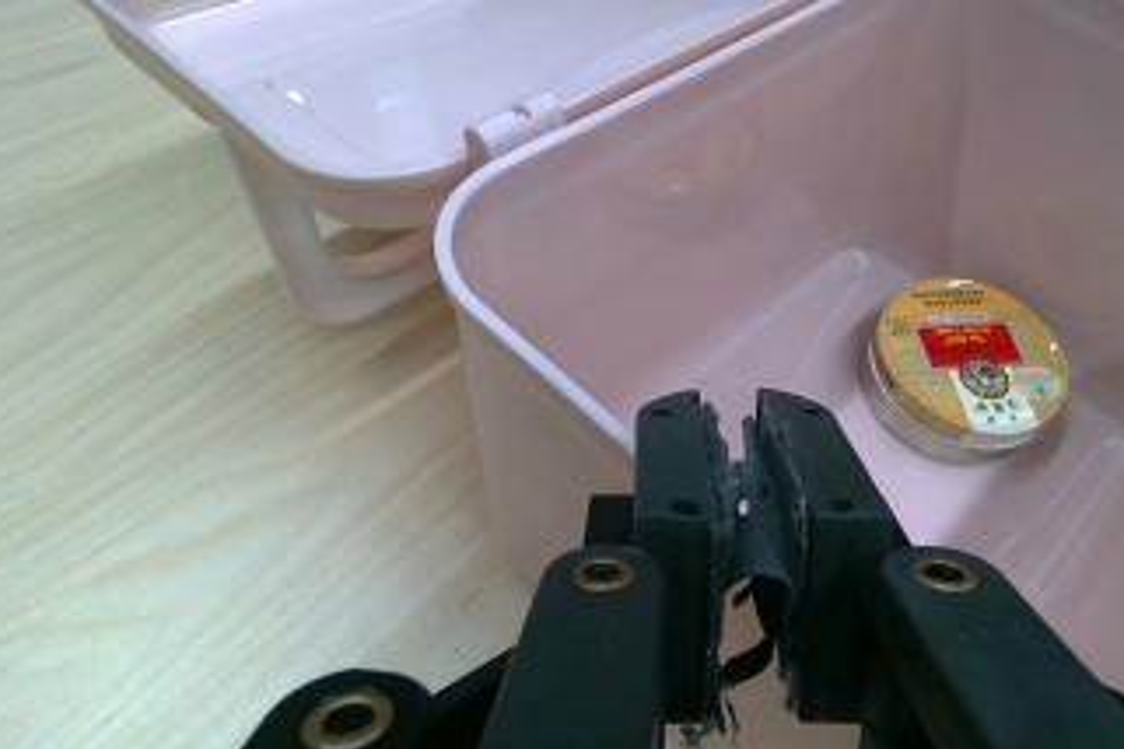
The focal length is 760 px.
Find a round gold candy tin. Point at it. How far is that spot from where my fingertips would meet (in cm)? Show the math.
Where the fingertips would meet: at (729, 470), depth ≈ 11.4 cm
Round gold candy tin: at (968, 362), depth ≈ 27.0 cm
Ahead = object depth − fingertip depth = 27.0 − 11.4 = 15.6 cm
Right of the fingertips ≈ 9.8 cm
Down from the fingertips ≈ -2.8 cm
Straight-line distance = √(ahead² + right² + down²) = √(15.6² + 9.8² + (-2.8)²) = 18.6 cm
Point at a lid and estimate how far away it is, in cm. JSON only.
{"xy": [358, 82], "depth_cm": 21.5}
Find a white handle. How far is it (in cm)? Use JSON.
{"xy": [341, 288], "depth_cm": 24.4}
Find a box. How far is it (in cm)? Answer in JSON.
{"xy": [1048, 148], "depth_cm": 25.4}
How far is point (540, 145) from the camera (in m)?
0.153
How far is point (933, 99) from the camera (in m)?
0.264
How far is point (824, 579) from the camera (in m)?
0.079
